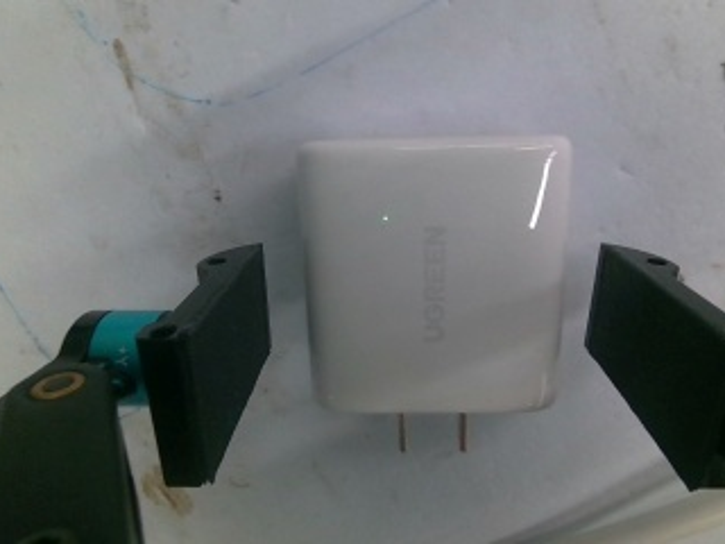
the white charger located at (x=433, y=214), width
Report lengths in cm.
4.3 centimeters

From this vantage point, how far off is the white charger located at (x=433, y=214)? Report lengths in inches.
3.1 inches

